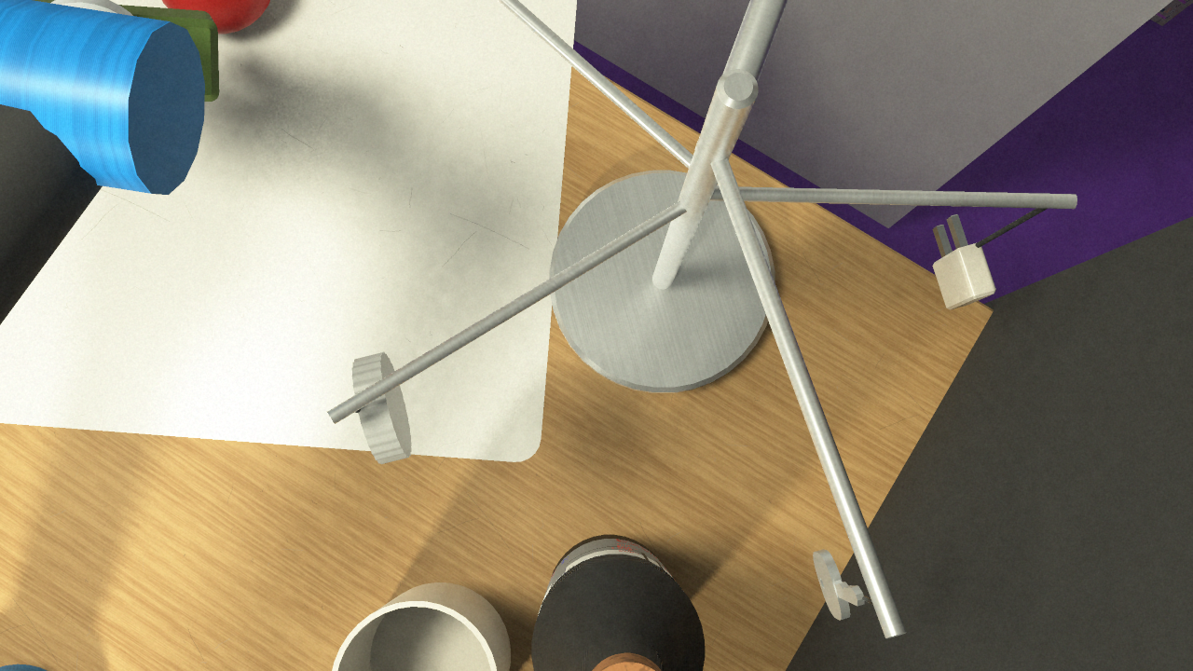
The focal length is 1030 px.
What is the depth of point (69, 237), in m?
0.662
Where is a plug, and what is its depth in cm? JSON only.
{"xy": [961, 267], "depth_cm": 52.1}
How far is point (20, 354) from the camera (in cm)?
65.2
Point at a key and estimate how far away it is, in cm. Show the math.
Pixel: (834, 586)
Edges: (820, 550), (849, 608)
Size in the image = √((849 − 820)² + (608 − 550)²) = 65 px
True size ≈ 2.2 cm
Distance = focal length × true size ÷ size in the image = 1030 × 2.2 ÷ 65 = 34.9 cm
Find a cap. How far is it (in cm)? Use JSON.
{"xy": [382, 411], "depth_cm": 42.9}
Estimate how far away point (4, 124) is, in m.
0.347
